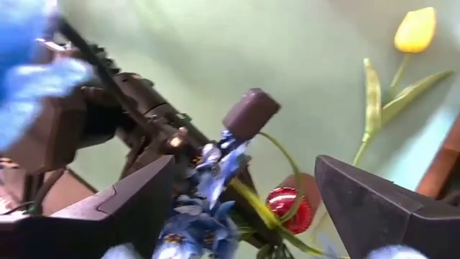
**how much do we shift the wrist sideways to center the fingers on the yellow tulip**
For the yellow tulip: 20.3 centimeters to the right.

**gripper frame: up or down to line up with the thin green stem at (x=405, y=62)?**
It's up in the gripper's frame.

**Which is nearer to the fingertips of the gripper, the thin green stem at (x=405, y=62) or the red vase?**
The red vase is nearer.

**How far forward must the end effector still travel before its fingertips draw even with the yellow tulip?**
I'd say 18.7 centimeters.

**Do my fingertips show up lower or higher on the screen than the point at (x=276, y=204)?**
The fingertips are higher in the image.

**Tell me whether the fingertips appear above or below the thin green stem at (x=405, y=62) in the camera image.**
The fingertips appear below the thin green stem at (x=405, y=62) in the camera image.

